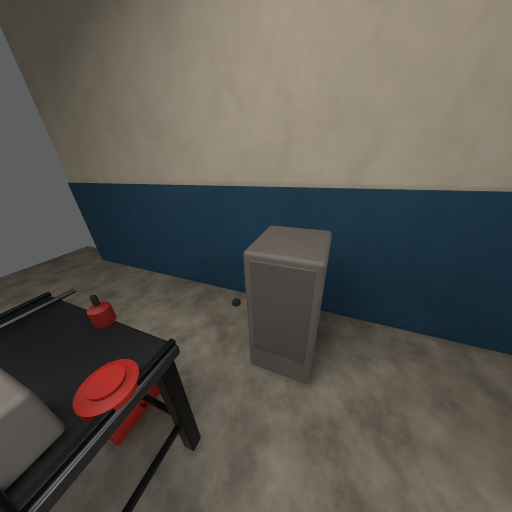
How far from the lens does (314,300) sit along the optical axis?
113.8 cm

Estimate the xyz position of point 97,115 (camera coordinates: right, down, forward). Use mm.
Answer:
(-1857, -1646, 2265)

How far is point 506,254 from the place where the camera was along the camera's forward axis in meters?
1.408

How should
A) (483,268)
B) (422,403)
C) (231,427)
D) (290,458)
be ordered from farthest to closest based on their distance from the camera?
1. (483,268)
2. (422,403)
3. (231,427)
4. (290,458)

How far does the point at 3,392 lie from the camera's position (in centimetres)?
50.9

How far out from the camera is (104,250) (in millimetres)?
3429

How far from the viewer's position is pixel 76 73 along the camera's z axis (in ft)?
6.981

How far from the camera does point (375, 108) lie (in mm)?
1355

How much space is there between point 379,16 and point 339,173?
2.898ft

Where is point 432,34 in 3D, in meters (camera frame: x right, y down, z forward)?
(1.031, -1.294, 1.129)

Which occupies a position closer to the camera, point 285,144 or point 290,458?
point 290,458

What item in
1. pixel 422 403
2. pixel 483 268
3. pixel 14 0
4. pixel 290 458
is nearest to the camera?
pixel 290 458

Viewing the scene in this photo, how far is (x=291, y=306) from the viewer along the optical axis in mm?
1217

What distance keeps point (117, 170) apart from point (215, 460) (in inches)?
123.21

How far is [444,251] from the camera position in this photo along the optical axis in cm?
154.2

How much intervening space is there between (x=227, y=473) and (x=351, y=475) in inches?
27.59

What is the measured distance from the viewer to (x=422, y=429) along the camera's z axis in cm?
125.6

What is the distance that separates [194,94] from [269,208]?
1228mm

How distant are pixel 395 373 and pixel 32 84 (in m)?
5.104

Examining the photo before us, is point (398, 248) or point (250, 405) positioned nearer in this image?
point (250, 405)

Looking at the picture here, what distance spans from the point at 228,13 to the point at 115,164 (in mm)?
2022

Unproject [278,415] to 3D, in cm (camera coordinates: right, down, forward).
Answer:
(15.7, 111.3, 134.9)
